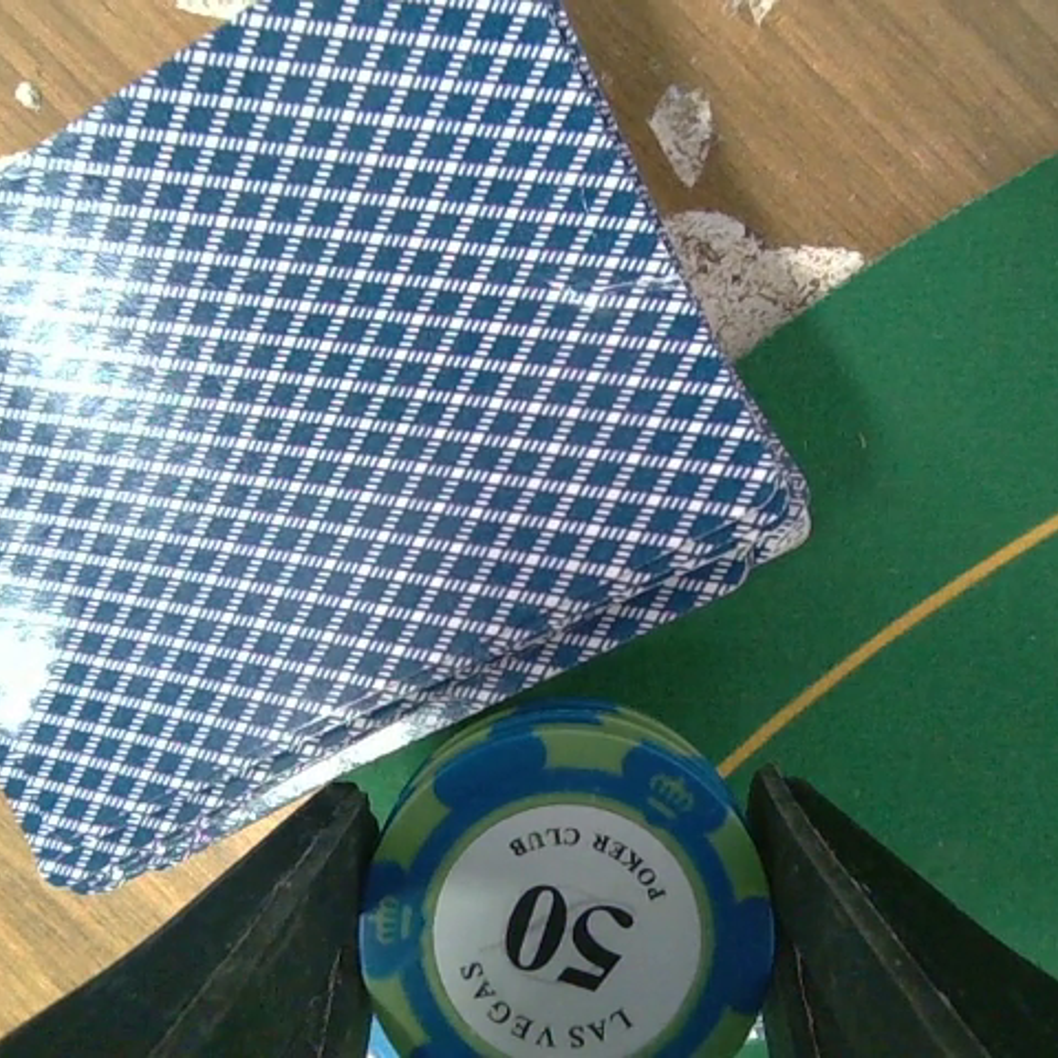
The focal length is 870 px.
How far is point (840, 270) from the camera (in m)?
0.100
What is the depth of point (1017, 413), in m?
0.098
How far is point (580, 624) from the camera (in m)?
0.085
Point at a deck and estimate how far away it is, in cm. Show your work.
Position in the image: (296, 441)
Endpoints: (110, 97), (427, 732)
Span in pixels = √((427 - 110)² + (732 - 97)²) = 710 px
Physical span ≈ 6.9 cm
Depth = focal length · physical span / span in pixels = 870 · 6.9 / 710 = 8.5 cm
